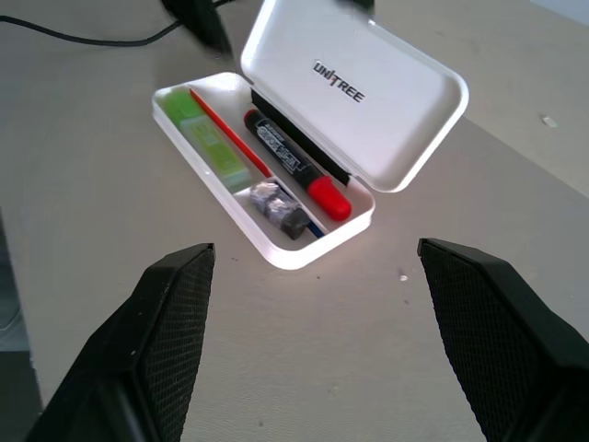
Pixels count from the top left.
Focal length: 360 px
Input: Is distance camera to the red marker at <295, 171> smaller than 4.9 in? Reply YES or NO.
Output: NO.
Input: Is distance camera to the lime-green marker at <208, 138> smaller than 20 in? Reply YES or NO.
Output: YES.
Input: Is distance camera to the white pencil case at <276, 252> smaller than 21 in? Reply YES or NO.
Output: YES.
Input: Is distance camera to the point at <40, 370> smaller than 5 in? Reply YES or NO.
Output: NO.
